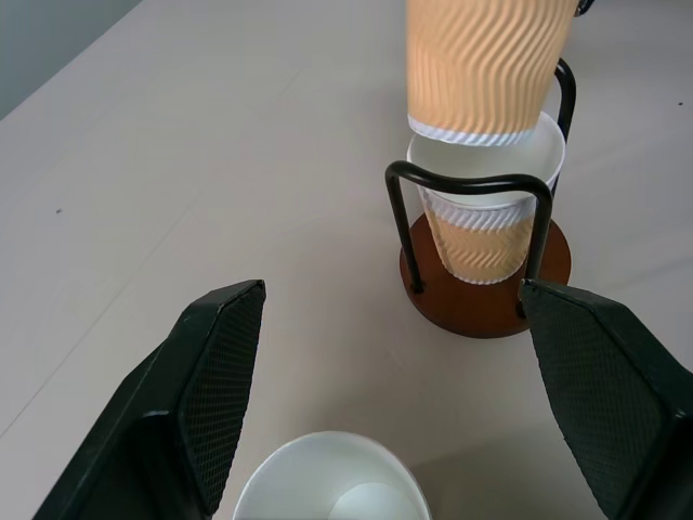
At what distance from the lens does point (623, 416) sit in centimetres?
6.6

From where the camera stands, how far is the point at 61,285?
1.188ft

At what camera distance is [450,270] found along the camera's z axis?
24.7 cm

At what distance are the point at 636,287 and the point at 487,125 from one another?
15.0cm

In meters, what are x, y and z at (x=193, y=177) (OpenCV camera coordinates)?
(-0.140, -0.077, 0.388)

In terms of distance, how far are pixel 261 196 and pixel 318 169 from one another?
0.052 m

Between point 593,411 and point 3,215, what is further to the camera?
point 3,215

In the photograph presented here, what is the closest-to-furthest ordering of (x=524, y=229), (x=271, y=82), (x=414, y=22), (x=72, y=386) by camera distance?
(x=414, y=22) → (x=524, y=229) → (x=72, y=386) → (x=271, y=82)

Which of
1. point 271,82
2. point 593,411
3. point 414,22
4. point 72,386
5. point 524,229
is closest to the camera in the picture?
point 593,411

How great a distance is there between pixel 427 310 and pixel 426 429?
6.7 cm

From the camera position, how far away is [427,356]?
24.9 centimetres

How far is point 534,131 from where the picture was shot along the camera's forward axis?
185mm

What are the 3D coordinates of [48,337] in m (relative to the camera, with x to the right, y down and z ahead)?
(-0.238, 0.060, 0.336)

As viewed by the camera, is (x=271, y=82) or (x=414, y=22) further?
(x=271, y=82)

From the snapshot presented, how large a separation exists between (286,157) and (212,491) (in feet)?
1.073

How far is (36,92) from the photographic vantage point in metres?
0.569

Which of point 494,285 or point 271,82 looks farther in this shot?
point 271,82

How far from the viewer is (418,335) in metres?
0.257

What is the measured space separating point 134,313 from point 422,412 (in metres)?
0.227

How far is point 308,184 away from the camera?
34.6 centimetres

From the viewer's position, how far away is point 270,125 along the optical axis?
39.9 centimetres

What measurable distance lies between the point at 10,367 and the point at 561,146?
1.343 feet

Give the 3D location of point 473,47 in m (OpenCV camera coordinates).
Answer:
(0.042, -0.071, 0.139)
